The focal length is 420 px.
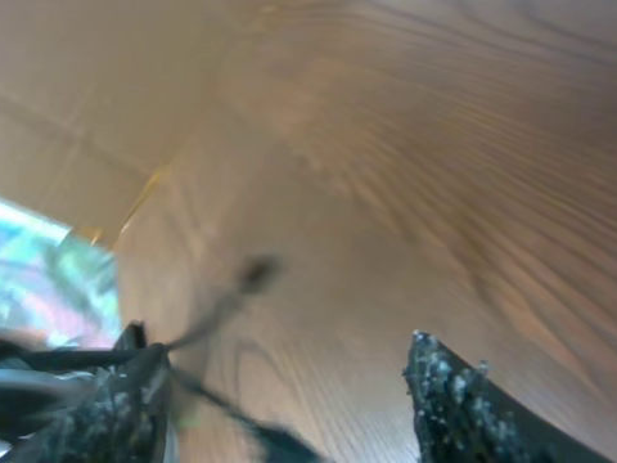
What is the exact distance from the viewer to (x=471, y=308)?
318 millimetres

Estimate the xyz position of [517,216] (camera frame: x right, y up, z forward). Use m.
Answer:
(0.156, 0.011, 0.323)

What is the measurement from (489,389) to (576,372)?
23.3cm

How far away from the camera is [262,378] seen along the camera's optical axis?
440 mm

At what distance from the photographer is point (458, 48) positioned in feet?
1.443

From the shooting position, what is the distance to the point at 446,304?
0.333 m

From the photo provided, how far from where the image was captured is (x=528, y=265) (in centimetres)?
30.3

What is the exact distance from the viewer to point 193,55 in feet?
2.804

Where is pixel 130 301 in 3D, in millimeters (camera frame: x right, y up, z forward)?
(-338, -133, 768)

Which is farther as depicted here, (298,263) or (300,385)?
(298,263)

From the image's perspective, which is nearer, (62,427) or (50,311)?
(62,427)

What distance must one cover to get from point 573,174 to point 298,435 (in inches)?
12.11

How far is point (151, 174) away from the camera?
0.938m

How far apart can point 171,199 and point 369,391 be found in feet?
2.004

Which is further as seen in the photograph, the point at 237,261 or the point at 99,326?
the point at 99,326

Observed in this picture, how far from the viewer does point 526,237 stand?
1.024ft

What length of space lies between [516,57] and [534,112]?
0.069 m

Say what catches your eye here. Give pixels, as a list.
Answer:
- blurred black cable (214, 396)
